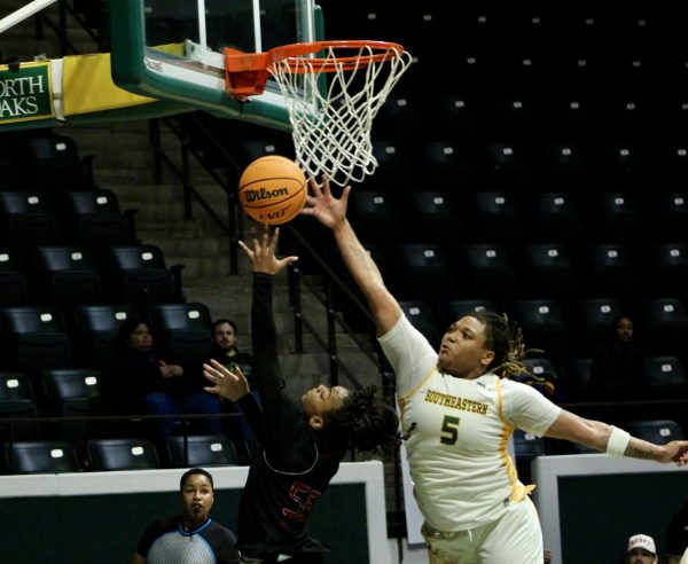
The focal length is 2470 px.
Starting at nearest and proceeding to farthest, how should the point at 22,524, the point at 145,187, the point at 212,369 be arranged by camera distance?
the point at 212,369, the point at 22,524, the point at 145,187

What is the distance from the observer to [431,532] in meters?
10.8

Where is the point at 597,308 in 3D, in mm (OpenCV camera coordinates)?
(2321, 246, 22562)

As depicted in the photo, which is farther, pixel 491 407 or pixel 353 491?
pixel 353 491

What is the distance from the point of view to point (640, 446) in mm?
10479

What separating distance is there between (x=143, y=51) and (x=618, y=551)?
27.4 feet

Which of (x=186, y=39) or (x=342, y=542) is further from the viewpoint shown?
(x=342, y=542)

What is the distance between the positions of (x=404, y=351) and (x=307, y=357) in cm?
1030

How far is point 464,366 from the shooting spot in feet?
35.1

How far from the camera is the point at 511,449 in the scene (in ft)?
59.6

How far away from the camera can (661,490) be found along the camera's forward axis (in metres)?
19.1

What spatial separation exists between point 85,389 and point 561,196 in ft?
24.7

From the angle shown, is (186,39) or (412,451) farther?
(186,39)

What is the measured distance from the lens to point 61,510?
55.9 ft

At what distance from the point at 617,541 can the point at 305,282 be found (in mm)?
3570

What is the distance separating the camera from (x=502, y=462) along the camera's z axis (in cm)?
1069

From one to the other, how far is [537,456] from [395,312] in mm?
8507

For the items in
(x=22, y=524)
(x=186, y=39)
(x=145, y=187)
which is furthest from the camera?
(x=145, y=187)

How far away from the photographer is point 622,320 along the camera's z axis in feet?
68.6

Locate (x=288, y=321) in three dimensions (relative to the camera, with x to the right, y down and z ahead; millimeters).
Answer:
(-490, 349, 21779)

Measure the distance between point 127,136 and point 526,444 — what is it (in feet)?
20.2

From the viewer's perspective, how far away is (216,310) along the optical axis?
21.8 metres

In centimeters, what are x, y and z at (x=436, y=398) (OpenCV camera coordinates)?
(40, 50, 1059)
